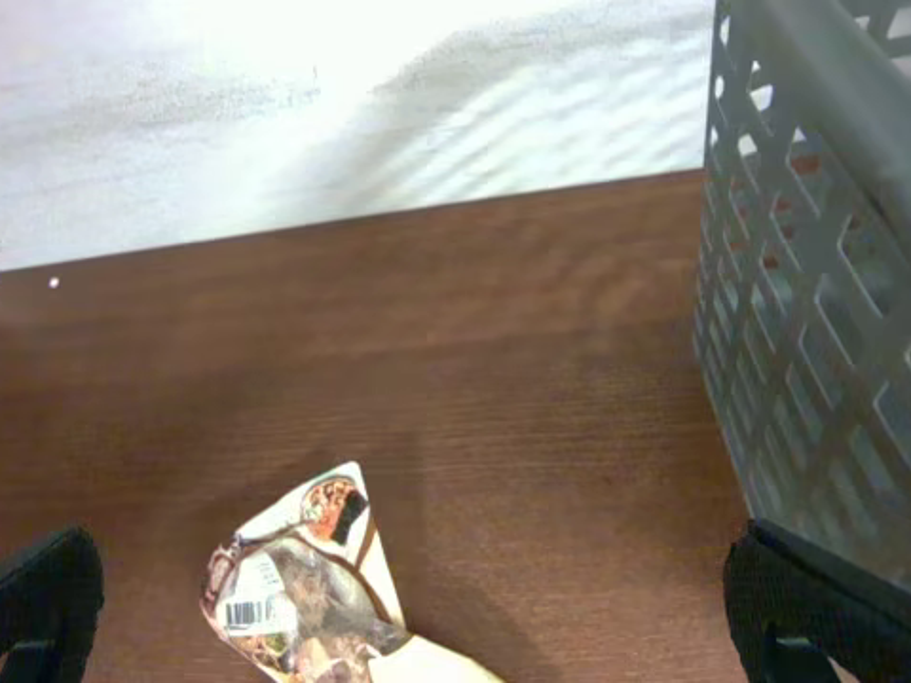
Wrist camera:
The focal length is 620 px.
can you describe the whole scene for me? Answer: a crumpled food packet with a barcode label lies on a dark brown wood-look surface, near the bottom of the view. a grey plastic basket with slanted holes stands on the right, and there's a whitish surface along the top. dark gripper fingers poke in at both lower corners.
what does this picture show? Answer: it shows a gripper's view of a food packet and a grey perforated basket on a brown wooden-looking surface.
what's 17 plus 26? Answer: 17 plus 26 is 43.
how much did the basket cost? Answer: can't tell from a photo
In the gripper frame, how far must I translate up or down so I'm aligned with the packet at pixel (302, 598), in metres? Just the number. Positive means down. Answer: 0.188
